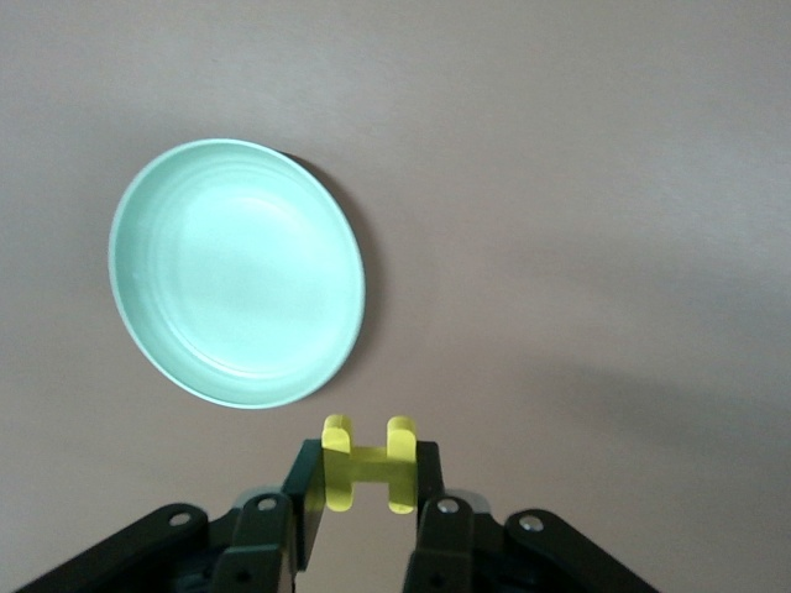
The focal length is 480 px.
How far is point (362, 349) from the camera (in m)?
0.369
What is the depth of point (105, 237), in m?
0.385
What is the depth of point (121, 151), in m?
0.365
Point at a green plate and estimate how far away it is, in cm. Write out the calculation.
Pixel: (237, 278)
Opposite edges: (236, 141), (236, 407)
Apparent size = 407 - 141 = 266 px
True size: about 19.6 cm
Distance from the camera = focal length * true size / apparent size = 480 * 19.6 / 266 = 35.4 cm
